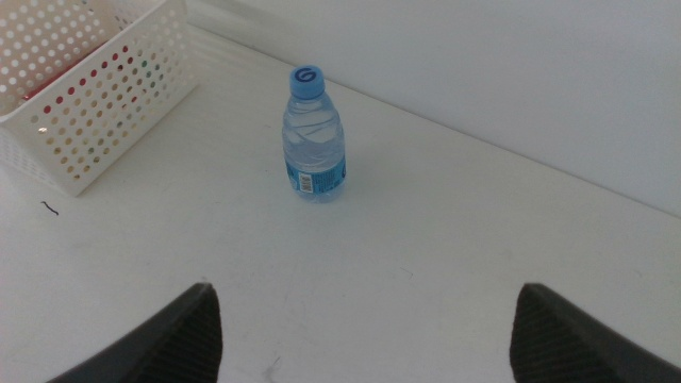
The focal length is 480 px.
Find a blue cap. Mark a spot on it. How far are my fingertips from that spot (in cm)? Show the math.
Where the fingertips would meet: at (367, 318), depth ≈ 11.9 cm
Blue cap: at (305, 78), depth ≈ 44.9 cm
Forward = object depth - fingertip depth = 44.9 - 11.9 = 33.0 cm
Right of the fingertips ≈ -3.9 cm
Down from the fingertips ≈ -13.6 cm
Straight-line distance = sqrt(forward^2 + right^2 + down^2) = sqrt(33.0^2 + (-3.9)^2 + (-13.6)^2) = 35.9 cm
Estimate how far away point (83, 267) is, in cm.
52.3
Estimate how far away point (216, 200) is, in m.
0.573
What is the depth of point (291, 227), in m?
0.549
